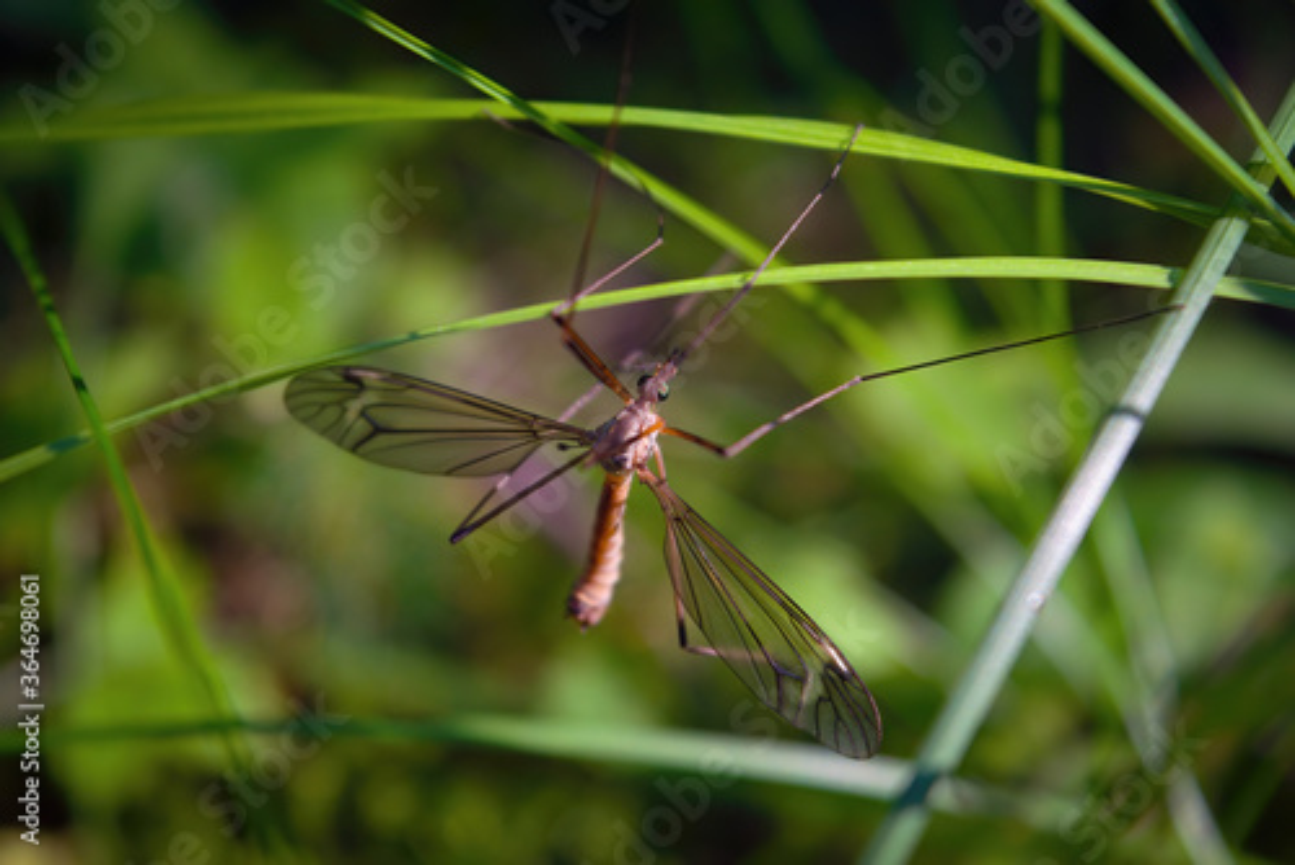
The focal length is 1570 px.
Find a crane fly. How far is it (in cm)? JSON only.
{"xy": [628, 454], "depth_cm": 9.5}
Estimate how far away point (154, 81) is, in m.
0.127
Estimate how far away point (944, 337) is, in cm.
12.3
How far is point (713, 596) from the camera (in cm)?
8.9
